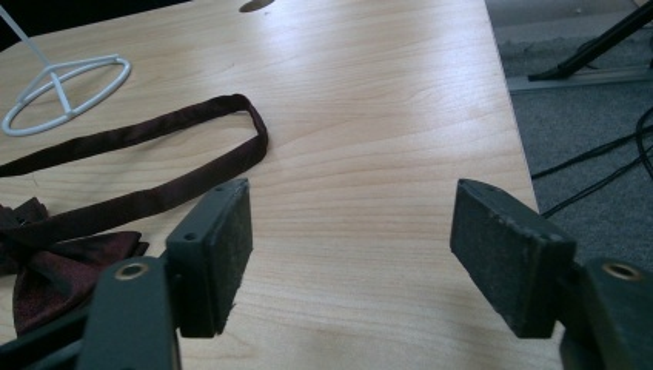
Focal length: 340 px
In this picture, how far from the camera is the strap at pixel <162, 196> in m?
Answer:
Depth: 0.188 metres.
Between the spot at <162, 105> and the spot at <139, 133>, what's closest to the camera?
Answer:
The spot at <139, 133> sits closer.
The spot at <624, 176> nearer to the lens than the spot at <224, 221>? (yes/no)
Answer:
no
